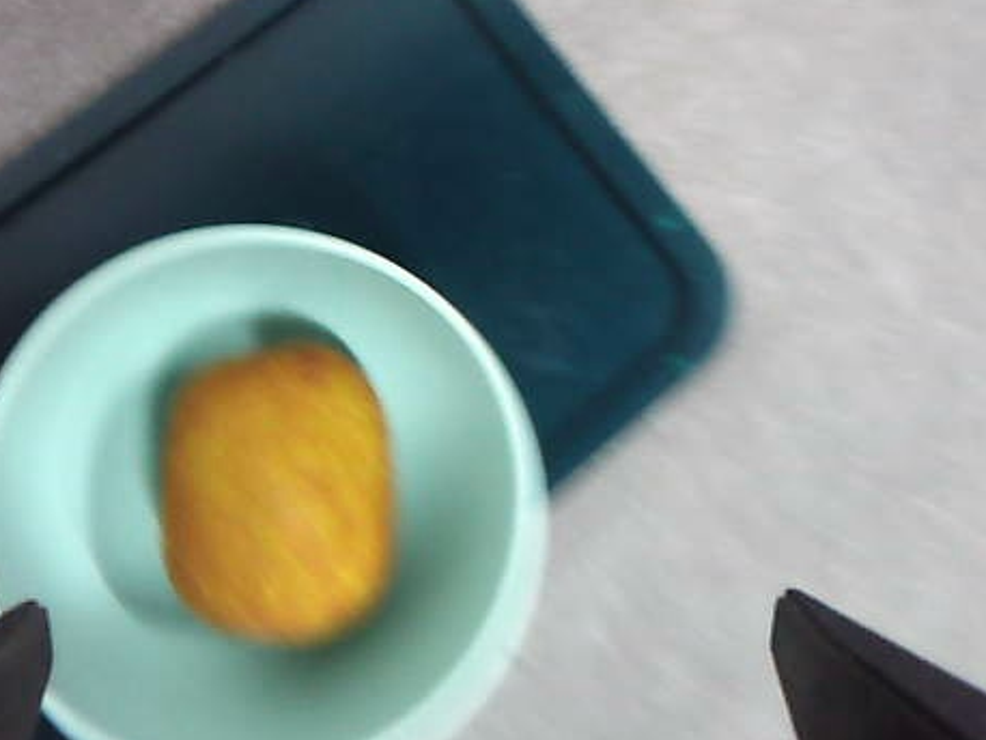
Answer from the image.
Query: My fingers vs the brownish-orange fruit at (278, 506): how far apart, left to right (inches)? Answer in JSON. Positive means left.
Result: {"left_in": 1.3}
Query: Project the fingertip-to-brownish-orange fruit at (278, 506) vector onto the approach axis: how long is it (inches)? Answer in JSON.
Result: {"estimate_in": 3.8}
